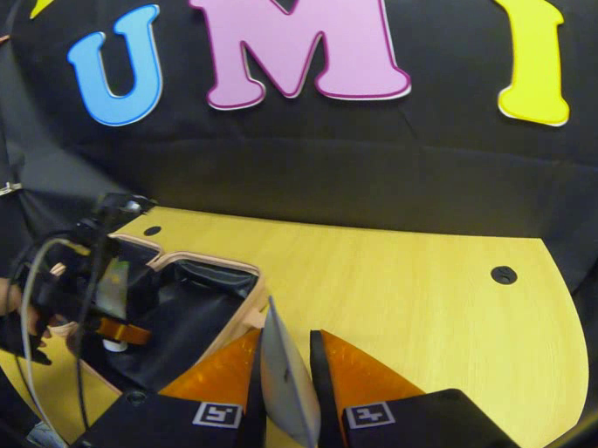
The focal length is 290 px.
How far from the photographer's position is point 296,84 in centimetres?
41.4

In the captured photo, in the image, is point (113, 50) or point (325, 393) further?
point (113, 50)

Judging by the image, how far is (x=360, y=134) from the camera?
0.45 metres

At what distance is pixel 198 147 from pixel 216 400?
58.3 centimetres

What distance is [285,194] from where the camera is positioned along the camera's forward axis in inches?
23.48

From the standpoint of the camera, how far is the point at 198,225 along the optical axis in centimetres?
73.1

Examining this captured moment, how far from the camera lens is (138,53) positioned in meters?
0.41

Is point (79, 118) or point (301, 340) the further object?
point (79, 118)

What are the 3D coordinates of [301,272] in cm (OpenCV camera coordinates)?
(0.5, 10.3, 51.8)

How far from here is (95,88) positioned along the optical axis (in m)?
0.48

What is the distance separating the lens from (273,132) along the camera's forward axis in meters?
0.49

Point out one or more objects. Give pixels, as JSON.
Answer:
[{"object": "thin flat packet", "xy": [286, 385]}]

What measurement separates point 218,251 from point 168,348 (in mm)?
295

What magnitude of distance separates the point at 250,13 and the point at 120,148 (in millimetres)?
525

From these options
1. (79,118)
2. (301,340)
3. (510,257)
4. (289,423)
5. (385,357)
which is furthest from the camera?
(79,118)

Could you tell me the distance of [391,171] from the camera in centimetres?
48.5

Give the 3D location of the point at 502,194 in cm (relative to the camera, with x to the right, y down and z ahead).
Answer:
(39.5, -5.7, 43.8)

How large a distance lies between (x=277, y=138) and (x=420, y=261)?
37.5 centimetres
